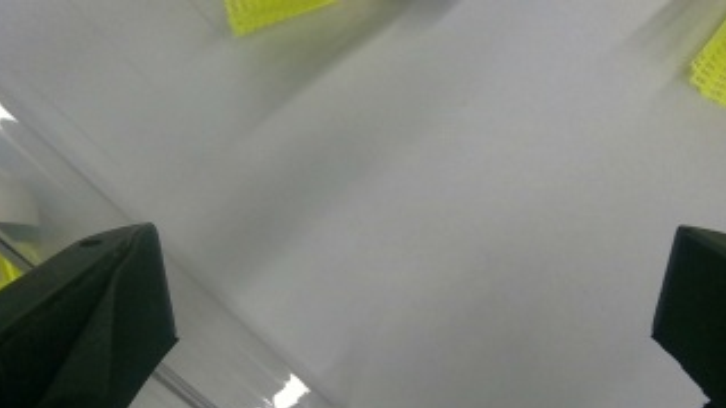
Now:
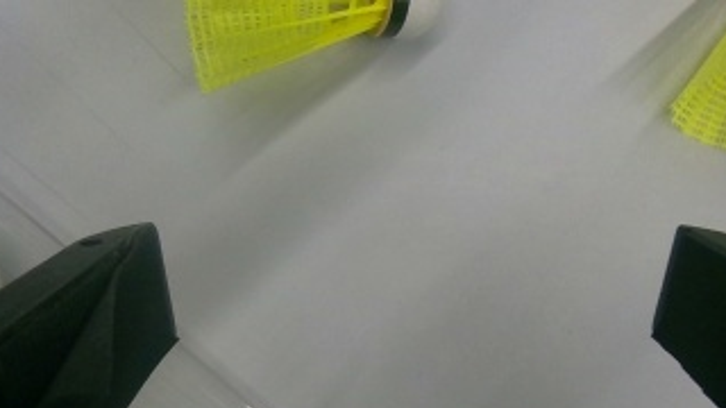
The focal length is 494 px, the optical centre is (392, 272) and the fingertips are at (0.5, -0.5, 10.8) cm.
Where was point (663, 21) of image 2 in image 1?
out of view
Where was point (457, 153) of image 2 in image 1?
[479, 110]
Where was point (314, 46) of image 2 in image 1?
out of view
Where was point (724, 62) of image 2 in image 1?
out of view
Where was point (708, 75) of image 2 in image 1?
out of view
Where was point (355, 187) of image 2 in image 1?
[379, 143]
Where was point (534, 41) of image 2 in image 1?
out of view
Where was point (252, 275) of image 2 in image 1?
[282, 232]
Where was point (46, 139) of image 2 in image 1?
[83, 85]
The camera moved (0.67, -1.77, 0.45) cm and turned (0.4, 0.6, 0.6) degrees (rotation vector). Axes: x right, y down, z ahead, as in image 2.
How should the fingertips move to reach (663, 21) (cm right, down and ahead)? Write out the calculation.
In image 1: out of view, so can't triangulate
Depth by eye ≈ 19.9 cm
Right of the camera = (x - centre x) * depth / focal length = (663 - 392) * 19.9 / 494 = 10.9 cm
Down from the camera = (y - centre y) * depth / focal length = (21 - 272) * 19.9 / 494 = -10.1 cm
From the fingertips = (right, down, depth) - fingertips = (10.9, -10.1, 19.9) - (0.5, -0.5, 10.8) = (10.4, -9.6, 9.1) cm
Would the fingertips close on that exact spot? no
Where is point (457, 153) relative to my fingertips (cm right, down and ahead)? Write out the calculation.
In image 1: (479, 110)
Lens distortion: small
With the camera's turn undone = (479, 110) rotated by (-0.4, -0.6, -0.6) degrees = (472, 113)
Disparity in y = 113 - 153 = -40 px
Pixels from centre = 113 - 272 = -159 px
Depth = (focal length * move down - pixels from centre * move ahead) / disparity = (494 * (-1.77) - (-159) * 0.45) / (-40) = (-874.38 - (-71.55)) / (-40) = -802.83 / (-40) = 20.1 cm
Right of the camera = (x - centre x) * depth / focal length = (457 - 392) * 20.1 / 494 = 2.6 cm
Down from the camera = (y - centre y) * depth / focal length = (153 - 272) * 20.1 / 494 = -4.8 cm
From the fingertips = (right, down, depth) - fingertips = (2.6, -4.8, 20.1) - (0.5, -0.5, 10.8) = (2.1, -4.3, 9.3) cm
Would the fingertips close on that exact spot? no
